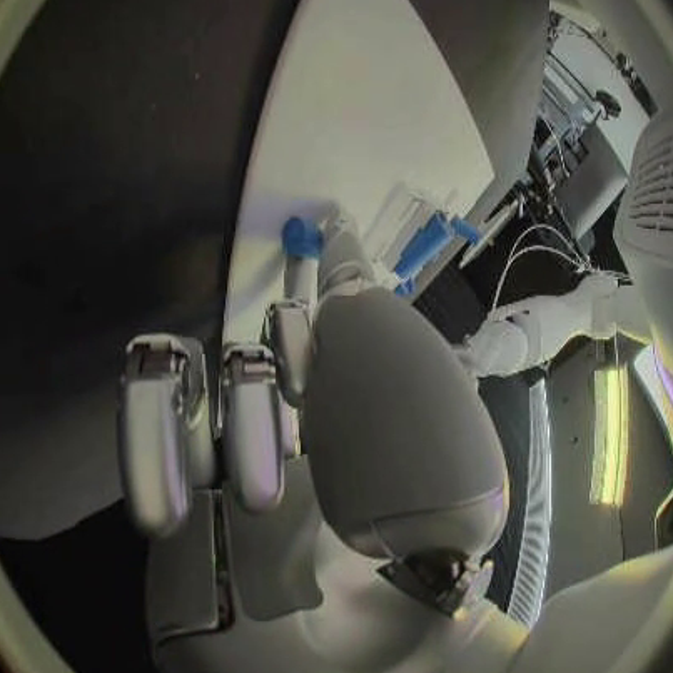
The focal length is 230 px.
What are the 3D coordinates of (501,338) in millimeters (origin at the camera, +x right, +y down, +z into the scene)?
(290, 6, 332)

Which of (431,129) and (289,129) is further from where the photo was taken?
(431,129)

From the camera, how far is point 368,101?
0.073 metres

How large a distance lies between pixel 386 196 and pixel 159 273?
0.138 meters

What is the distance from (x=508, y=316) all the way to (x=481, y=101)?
0.357 metres

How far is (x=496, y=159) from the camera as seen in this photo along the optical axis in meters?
0.229

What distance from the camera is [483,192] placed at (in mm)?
309

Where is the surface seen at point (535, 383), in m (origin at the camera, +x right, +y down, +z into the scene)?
(2.661, 0.548, 2.305)

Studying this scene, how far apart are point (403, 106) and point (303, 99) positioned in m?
0.058

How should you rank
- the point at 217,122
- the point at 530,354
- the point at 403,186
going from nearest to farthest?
the point at 217,122, the point at 403,186, the point at 530,354

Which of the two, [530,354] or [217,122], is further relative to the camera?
[530,354]

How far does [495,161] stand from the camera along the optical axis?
0.228 meters

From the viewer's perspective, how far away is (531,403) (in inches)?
87.67

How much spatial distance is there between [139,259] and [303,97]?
76mm

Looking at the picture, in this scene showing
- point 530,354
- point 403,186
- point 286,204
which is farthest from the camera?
point 530,354

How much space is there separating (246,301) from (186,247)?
5.2 cm

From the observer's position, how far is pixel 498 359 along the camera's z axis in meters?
0.331

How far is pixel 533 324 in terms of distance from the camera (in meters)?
0.330

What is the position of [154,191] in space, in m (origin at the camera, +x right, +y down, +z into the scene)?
(-0.059, -0.036, 0.052)

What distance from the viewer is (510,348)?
1.070 ft

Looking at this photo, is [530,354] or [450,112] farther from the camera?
[530,354]

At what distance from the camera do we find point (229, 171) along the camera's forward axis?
0.218 ft

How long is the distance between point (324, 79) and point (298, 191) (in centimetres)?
4.1
